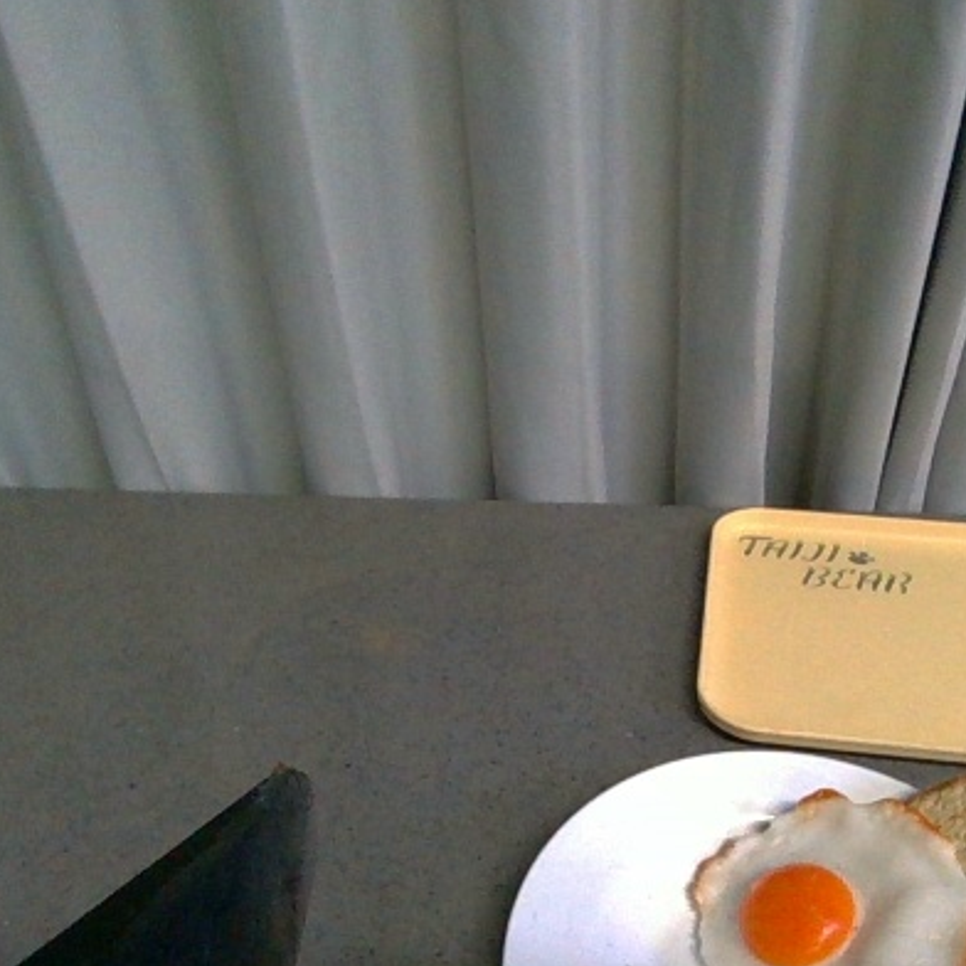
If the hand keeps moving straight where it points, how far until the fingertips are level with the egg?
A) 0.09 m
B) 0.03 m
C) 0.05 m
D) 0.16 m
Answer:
D)
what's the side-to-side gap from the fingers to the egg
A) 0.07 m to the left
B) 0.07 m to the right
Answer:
B)
